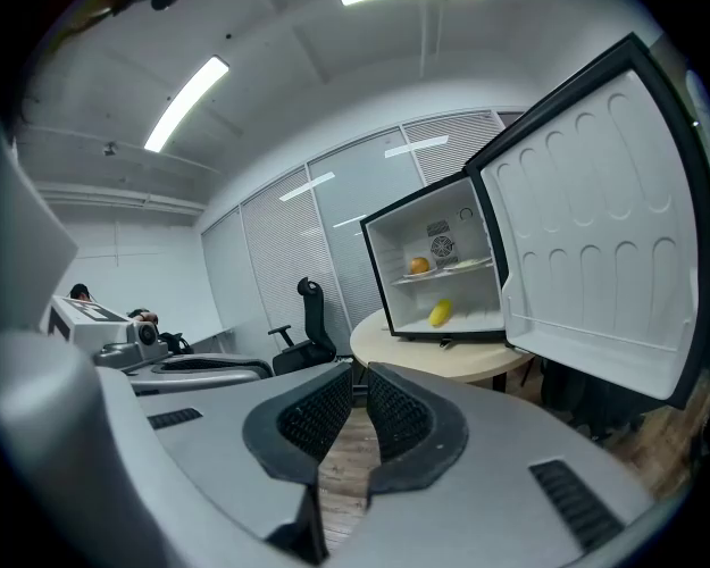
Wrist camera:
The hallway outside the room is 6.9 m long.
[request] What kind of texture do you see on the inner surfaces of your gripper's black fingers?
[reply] They have a textured, grid-like pattern.
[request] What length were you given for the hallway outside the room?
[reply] The hallway is 6.9 m long.
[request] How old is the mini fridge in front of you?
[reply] I can't tell its age.
[request] What is the true 3D distance from the office chair at pixel (311, 324) to the yellow fruit at pixel (441, 314)?
[reply] about 130.7 centimeters
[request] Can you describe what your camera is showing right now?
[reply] I see an office-like room with a small open fridge on a round table, holding a round orange item and a yellow item, with my gripper in the foreground.
